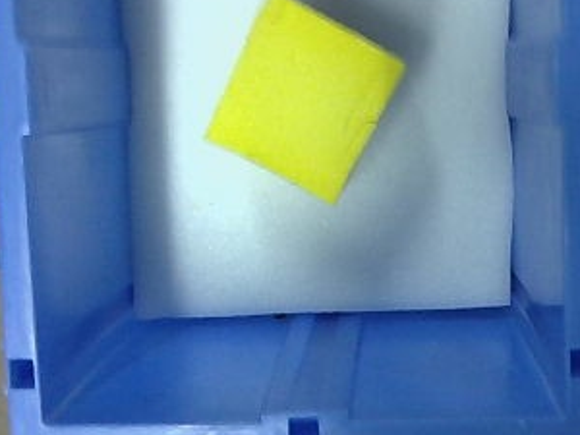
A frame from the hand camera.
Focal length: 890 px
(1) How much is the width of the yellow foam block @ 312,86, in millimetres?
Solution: 57 millimetres
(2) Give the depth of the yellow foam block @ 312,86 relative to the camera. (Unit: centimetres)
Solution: About 33.7 centimetres from the camera.
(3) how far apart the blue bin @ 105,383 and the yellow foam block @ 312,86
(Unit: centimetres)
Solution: Best guess: 13.7 centimetres.
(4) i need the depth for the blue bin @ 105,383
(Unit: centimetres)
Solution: It's about 33.8 centimetres away.
